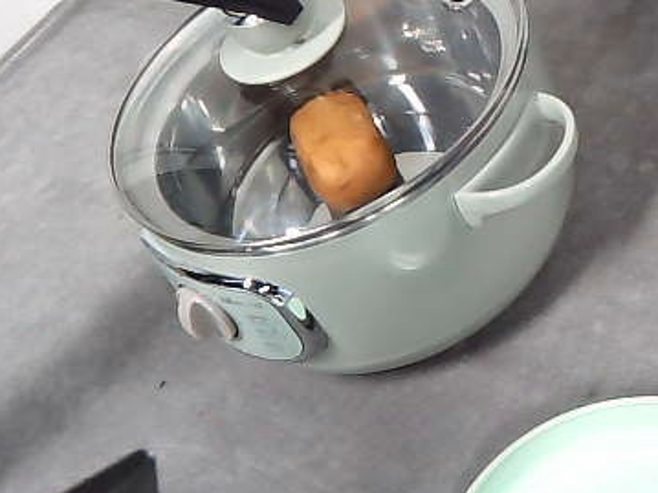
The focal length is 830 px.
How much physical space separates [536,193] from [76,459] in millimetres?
343

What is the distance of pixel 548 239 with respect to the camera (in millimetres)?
438

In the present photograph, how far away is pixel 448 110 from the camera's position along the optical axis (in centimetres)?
52.1

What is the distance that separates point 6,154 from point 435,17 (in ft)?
1.560

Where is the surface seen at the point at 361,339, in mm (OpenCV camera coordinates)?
(17, 49, 431)

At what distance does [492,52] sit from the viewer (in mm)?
447

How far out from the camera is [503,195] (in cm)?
37.5

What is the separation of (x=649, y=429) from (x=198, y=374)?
0.940 feet

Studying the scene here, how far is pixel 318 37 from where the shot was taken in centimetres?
42.8

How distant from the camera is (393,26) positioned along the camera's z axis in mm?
510

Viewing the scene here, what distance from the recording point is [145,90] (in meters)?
0.512

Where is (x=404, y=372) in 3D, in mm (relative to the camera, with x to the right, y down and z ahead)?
(44, 74, 480)

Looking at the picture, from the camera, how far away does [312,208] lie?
21.96 inches

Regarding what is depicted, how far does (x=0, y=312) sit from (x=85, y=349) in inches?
4.02

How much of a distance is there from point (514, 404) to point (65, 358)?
32.7 cm

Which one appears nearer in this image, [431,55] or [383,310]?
[383,310]

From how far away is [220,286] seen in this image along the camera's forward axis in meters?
0.421

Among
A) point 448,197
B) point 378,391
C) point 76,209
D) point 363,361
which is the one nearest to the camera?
point 448,197

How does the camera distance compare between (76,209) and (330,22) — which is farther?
(76,209)

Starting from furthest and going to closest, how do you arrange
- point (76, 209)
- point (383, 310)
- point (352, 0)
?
point (76, 209) > point (352, 0) > point (383, 310)

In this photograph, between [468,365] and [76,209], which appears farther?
[76,209]

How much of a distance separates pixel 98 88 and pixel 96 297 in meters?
0.262

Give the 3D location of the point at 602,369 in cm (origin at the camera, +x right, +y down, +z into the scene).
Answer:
(14.6, 6.6, 42.9)
